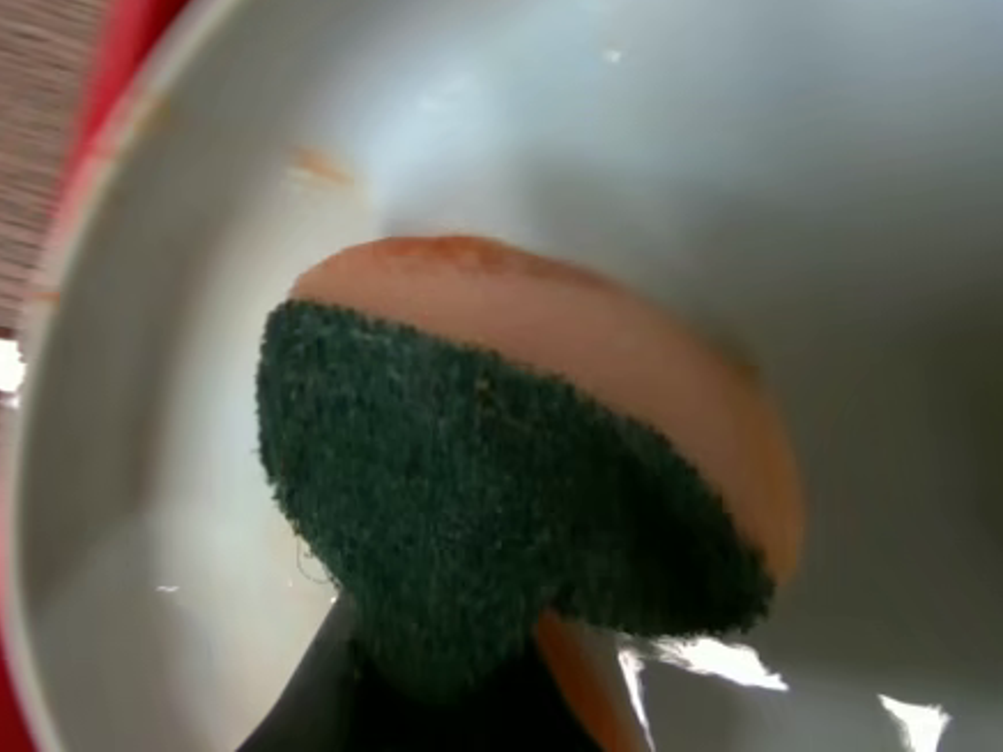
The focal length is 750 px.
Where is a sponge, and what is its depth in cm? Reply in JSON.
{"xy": [527, 454], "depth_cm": 6.6}
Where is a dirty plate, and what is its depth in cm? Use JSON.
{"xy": [808, 120], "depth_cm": 7.8}
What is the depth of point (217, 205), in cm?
8.5
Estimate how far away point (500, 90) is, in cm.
8.0
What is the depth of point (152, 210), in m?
0.084
